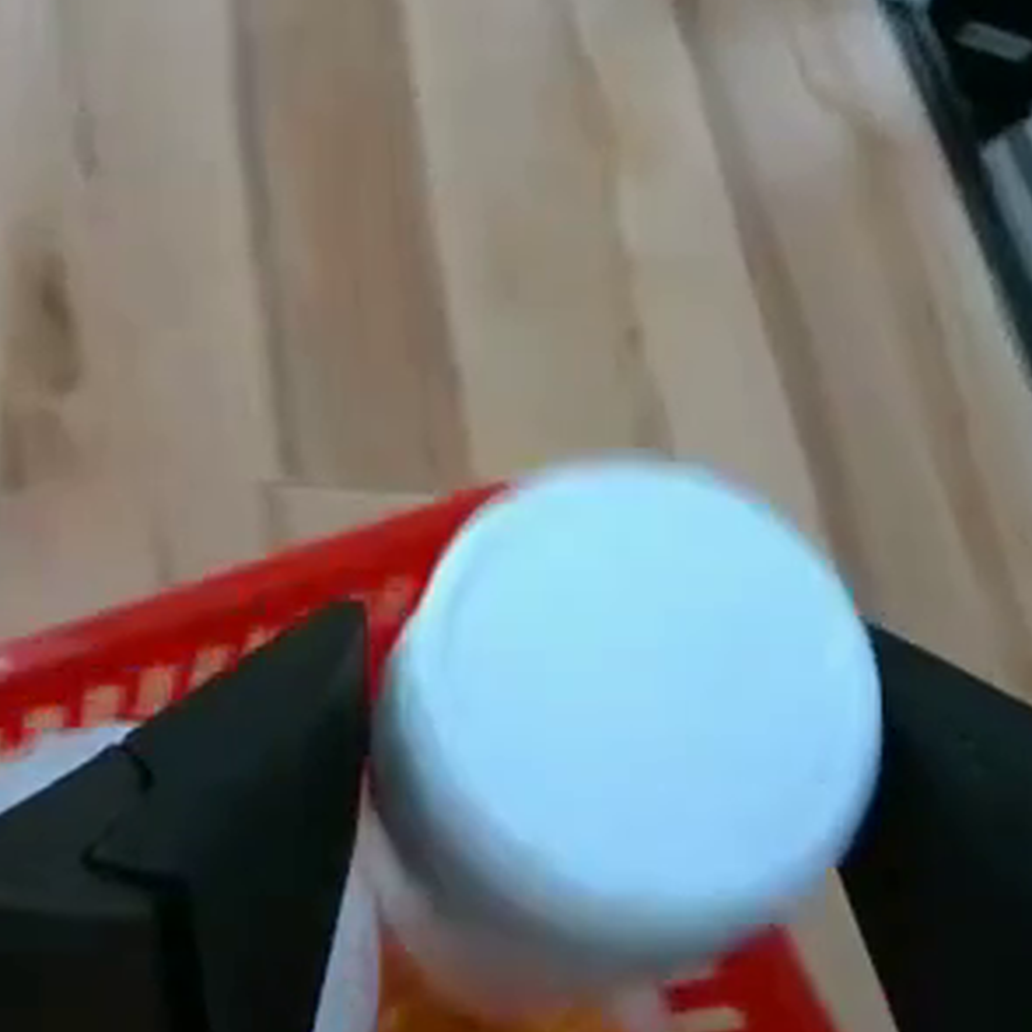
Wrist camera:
Along the viewing direction, how far away is the white cap at (624, 725)?
A) 207 mm
B) 50 mm
C) 129 mm
D) 81 mm
=> D
how wide the white cap at (624, 725) is?
A) 62 mm
B) 35 mm
C) 19 mm
D) 111 mm
=> B
